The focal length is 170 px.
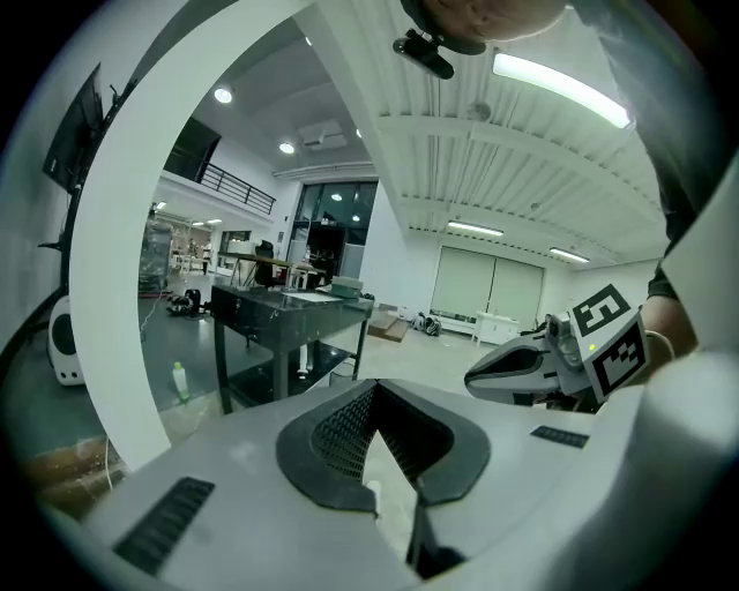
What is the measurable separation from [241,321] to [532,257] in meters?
6.867

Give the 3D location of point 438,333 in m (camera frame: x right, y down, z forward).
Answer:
(1.757, 1.041, 4.477)

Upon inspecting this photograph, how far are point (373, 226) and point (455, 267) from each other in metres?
3.018

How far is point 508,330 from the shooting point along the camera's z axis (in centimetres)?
380.4

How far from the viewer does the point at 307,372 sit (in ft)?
3.245

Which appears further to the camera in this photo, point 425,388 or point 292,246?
point 292,246

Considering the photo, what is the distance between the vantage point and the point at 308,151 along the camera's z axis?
4.832 metres

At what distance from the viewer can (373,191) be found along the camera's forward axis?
231.86 inches

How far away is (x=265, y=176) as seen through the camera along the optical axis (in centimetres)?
543.3

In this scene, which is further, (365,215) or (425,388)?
(365,215)

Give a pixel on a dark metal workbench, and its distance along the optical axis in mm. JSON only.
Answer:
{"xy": [289, 309], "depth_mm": 548}

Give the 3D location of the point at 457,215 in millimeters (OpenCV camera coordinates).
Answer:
(1806, -1695, 3311)

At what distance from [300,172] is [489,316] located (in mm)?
8201

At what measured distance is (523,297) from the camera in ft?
14.825

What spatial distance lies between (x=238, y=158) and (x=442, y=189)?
6570 mm

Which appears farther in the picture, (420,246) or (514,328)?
(420,246)

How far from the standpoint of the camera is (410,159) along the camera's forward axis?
7.473ft

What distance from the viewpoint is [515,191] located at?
2.156 metres
